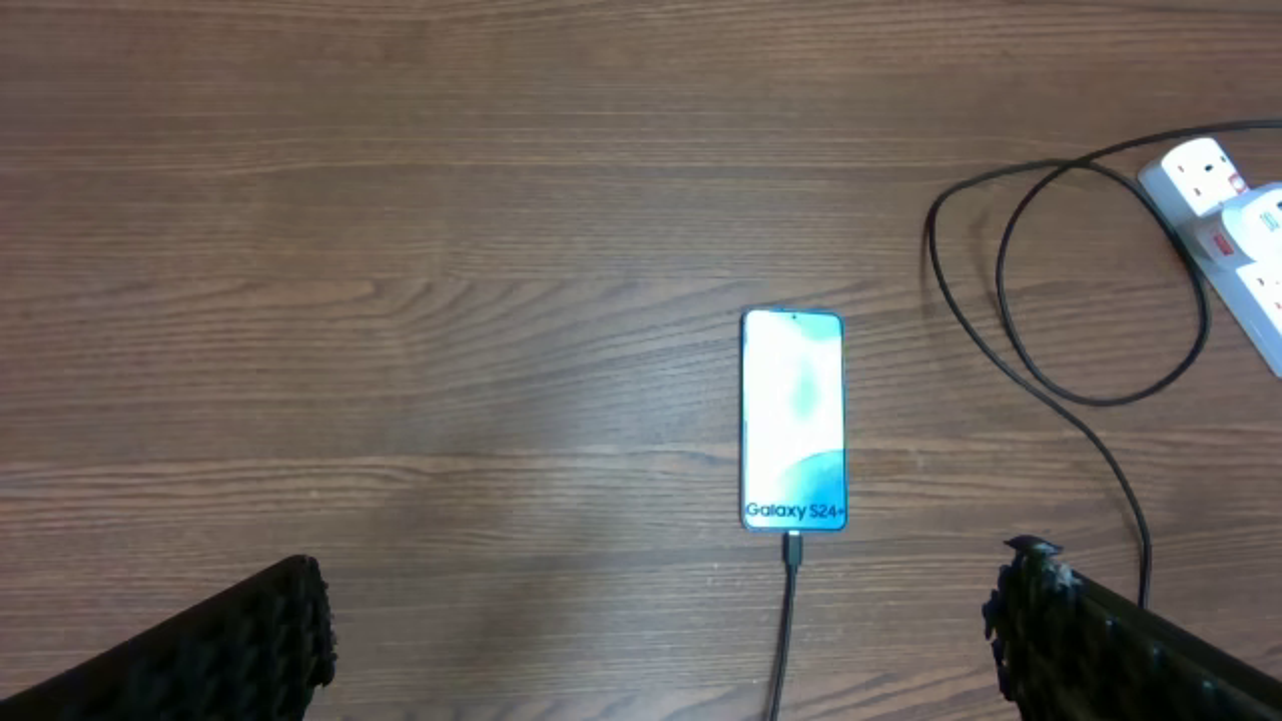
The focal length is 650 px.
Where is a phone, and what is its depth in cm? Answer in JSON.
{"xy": [796, 423], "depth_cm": 46.3}
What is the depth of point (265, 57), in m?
0.473
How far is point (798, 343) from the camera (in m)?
0.473
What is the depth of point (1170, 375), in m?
0.517
